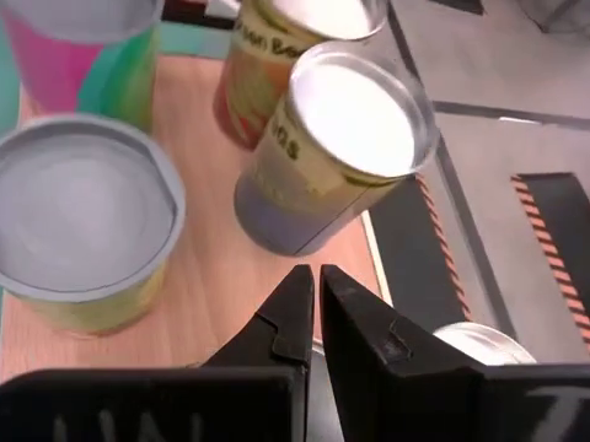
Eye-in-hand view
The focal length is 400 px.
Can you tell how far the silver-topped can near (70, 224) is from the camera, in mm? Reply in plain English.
The camera is separated from the silver-topped can near (70, 224) by 125 millimeters.
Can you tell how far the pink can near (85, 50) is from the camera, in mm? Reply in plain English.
The camera is separated from the pink can near (85, 50) by 149 millimeters.
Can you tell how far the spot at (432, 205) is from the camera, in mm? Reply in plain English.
The camera is separated from the spot at (432, 205) by 1633 millimeters.
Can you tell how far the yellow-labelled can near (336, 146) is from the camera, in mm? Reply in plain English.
The camera is separated from the yellow-labelled can near (336, 146) by 151 millimeters.
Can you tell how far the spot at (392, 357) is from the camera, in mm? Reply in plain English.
The camera is separated from the spot at (392, 357) by 62 millimeters.
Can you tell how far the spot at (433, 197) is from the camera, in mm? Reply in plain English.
The camera is separated from the spot at (433, 197) by 1676 millimeters.
